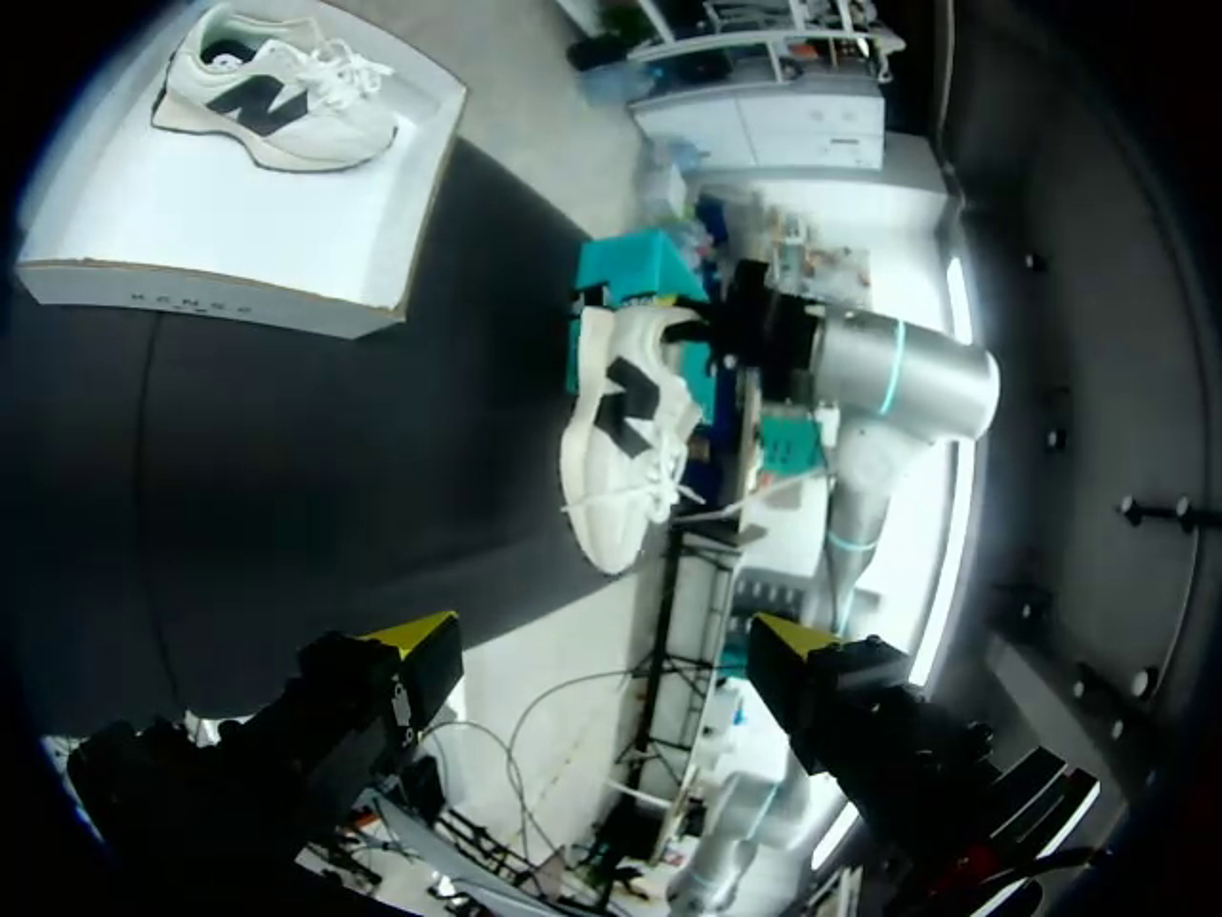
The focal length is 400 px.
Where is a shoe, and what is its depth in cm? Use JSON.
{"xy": [631, 428], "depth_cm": 36.9}
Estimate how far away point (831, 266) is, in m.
2.844
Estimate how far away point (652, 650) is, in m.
3.535
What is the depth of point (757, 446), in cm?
277.6
